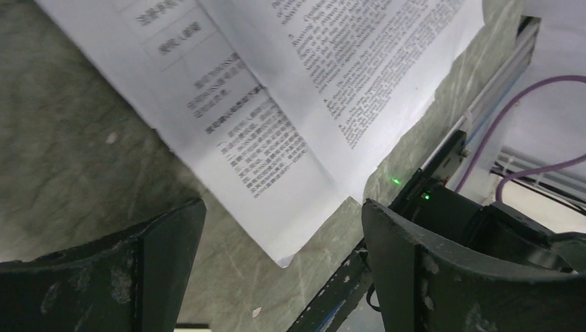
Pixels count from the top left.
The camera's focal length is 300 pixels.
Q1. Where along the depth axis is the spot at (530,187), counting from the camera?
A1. 57 centimeters

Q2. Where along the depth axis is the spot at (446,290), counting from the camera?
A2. 7 centimeters

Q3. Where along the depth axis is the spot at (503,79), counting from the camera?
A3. 40 centimeters

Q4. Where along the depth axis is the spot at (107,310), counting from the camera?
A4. 7 centimeters

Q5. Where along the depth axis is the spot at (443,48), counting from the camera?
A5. 25 centimeters

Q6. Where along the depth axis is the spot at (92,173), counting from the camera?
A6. 11 centimeters

